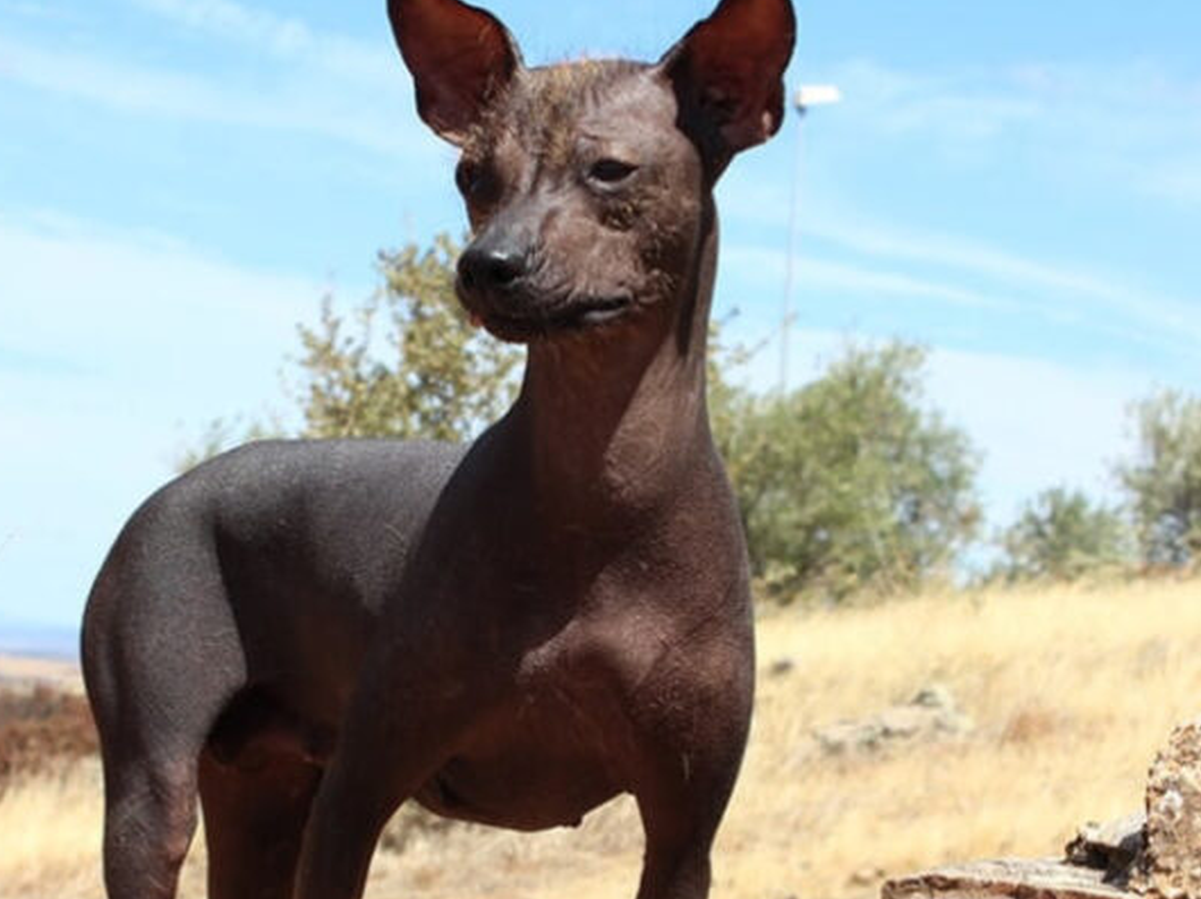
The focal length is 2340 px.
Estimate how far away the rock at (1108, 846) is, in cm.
501.6
